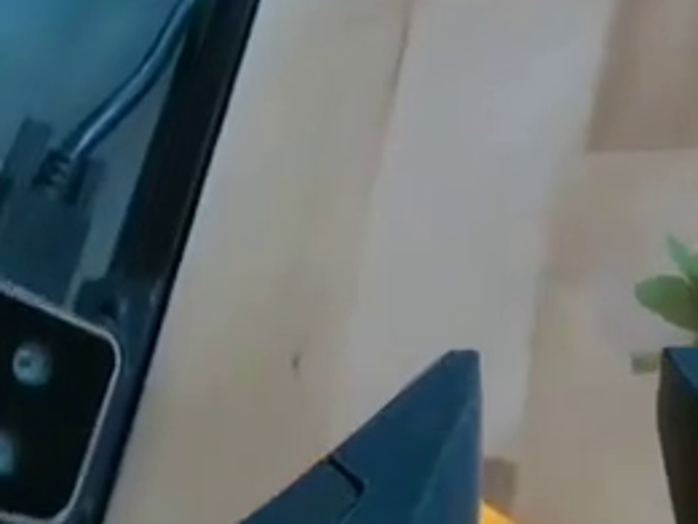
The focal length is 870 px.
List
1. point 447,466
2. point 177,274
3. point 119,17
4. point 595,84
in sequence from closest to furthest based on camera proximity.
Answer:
point 447,466
point 595,84
point 177,274
point 119,17

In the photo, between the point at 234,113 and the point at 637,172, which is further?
the point at 234,113

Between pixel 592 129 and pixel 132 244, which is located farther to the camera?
pixel 132 244

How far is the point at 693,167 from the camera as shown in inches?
6.89

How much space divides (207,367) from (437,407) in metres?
0.131

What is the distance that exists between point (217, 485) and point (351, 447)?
125 mm

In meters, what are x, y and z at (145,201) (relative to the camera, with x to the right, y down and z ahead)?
(-0.052, -0.016, 0.238)

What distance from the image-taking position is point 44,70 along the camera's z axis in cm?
170.3

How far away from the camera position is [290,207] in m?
0.218

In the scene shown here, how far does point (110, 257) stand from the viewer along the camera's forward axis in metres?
0.225

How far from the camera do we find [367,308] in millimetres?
197

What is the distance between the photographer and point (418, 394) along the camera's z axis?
89 millimetres

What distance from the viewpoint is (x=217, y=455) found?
0.198 metres

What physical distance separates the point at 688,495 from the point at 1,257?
6.02 inches

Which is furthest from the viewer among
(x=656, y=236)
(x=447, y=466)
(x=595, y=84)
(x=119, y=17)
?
(x=119, y=17)

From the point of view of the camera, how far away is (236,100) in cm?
24.2

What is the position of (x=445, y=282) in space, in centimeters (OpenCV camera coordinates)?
(2.2, 0.4, 19.1)

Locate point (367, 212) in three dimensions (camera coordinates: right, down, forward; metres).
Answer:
(0.005, -0.012, 0.208)

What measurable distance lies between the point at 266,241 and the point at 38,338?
0.055m

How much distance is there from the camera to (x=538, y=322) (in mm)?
177

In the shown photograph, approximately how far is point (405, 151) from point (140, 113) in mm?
78

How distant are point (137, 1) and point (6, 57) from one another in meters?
0.293

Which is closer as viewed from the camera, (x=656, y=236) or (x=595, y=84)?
(x=656, y=236)
